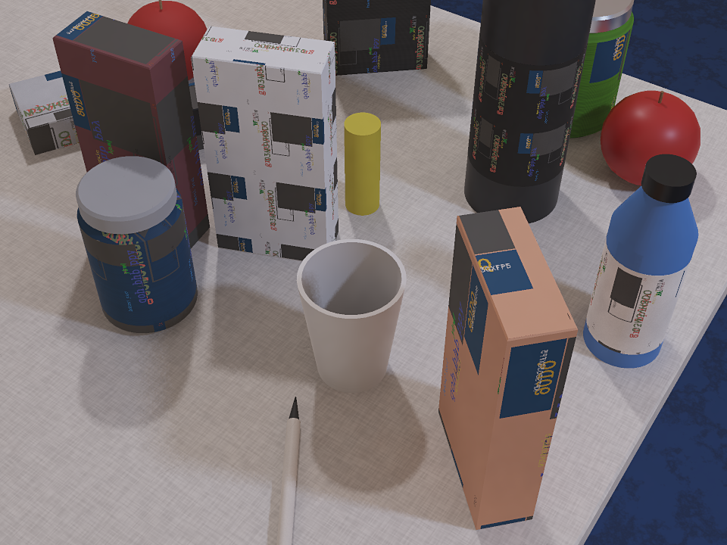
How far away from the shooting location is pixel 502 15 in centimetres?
67.5

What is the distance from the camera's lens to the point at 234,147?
2.299ft

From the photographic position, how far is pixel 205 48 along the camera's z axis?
2.162ft

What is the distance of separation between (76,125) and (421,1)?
33.3cm

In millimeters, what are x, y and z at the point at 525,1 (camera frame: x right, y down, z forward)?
(106, -177, 662)

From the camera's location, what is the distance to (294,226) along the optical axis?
744 millimetres

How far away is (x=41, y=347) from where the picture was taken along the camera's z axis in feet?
2.330

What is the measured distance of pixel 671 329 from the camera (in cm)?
72.3

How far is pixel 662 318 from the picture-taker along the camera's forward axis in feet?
2.184

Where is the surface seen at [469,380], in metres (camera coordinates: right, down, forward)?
(0.060, 0.061, 0.572)

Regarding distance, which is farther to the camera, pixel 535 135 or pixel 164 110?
pixel 535 135

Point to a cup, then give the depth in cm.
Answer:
(351, 291), 68.5 cm

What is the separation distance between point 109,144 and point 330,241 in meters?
0.175

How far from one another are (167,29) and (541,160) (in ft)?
1.141

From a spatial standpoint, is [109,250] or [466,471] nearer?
[466,471]

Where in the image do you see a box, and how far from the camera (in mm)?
[133, 103], 677 mm

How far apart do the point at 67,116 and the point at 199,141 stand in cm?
11.1

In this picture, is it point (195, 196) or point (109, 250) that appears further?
point (195, 196)

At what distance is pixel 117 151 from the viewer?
2.367ft
